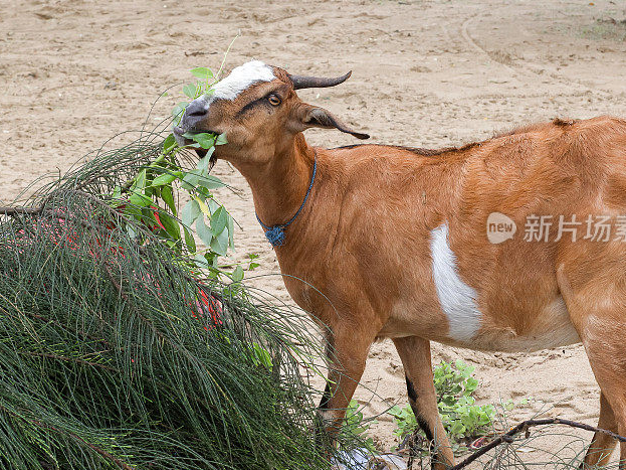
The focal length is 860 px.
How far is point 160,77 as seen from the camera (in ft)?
30.0

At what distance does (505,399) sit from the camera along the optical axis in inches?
174

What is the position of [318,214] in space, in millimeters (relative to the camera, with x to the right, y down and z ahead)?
(21, -84, 3578)

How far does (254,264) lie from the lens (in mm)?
3056

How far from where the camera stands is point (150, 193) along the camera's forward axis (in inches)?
114

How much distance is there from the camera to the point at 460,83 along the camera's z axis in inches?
356

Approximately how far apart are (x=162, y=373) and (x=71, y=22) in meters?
9.75

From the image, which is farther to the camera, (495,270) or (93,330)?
(495,270)

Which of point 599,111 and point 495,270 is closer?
point 495,270

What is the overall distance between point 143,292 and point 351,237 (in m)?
1.40

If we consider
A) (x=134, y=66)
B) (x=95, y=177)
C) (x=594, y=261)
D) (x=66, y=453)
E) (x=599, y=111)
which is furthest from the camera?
(x=134, y=66)

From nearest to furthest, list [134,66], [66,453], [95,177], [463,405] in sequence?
[66,453]
[95,177]
[463,405]
[134,66]

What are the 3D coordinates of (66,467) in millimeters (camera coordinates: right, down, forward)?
(-612, 577, 2128)

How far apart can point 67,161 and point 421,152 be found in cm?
427

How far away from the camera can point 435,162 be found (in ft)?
11.7

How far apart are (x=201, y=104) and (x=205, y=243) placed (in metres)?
0.60

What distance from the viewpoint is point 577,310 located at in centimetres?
329

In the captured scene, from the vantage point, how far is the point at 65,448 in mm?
2098

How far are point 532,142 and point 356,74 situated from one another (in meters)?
6.02

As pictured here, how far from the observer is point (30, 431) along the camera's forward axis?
6.56ft

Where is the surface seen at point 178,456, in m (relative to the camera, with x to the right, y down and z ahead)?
(-0.35, 0.58, 2.24)

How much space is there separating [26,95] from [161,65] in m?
1.55
